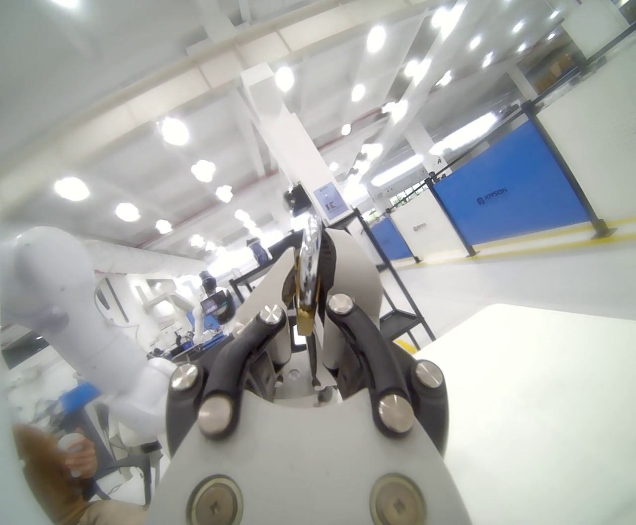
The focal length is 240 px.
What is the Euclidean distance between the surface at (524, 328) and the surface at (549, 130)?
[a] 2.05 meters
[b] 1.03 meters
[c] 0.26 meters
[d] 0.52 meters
[a]
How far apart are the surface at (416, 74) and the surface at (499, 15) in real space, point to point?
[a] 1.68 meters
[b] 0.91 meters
[a]
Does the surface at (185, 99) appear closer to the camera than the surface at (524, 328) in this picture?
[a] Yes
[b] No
[b]
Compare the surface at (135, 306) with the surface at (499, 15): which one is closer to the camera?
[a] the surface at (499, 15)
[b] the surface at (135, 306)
[a]
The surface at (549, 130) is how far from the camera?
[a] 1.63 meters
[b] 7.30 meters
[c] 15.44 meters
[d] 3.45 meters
[a]
